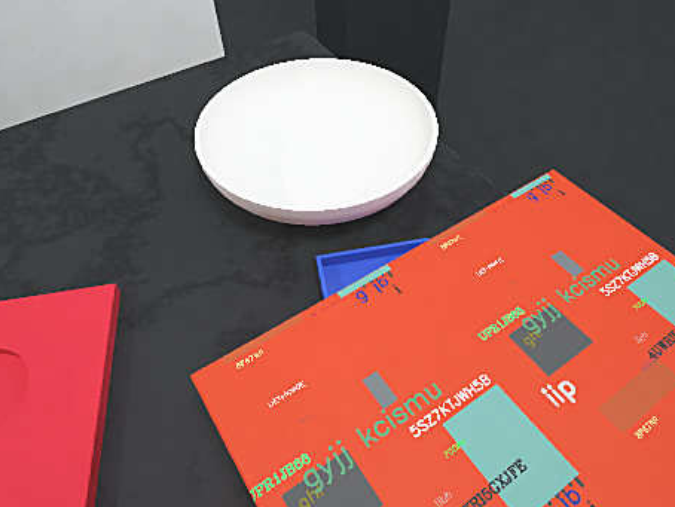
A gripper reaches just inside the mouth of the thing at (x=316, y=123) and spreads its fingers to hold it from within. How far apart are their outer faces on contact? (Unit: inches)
5.8 inches.
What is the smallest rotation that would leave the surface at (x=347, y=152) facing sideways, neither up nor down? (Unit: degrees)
90°.
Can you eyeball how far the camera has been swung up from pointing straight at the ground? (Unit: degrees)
39°.
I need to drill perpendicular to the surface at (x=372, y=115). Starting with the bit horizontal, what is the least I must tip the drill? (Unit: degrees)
54°.
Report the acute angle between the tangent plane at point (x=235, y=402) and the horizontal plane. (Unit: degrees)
0°.
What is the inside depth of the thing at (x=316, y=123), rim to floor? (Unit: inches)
1.5 inches.
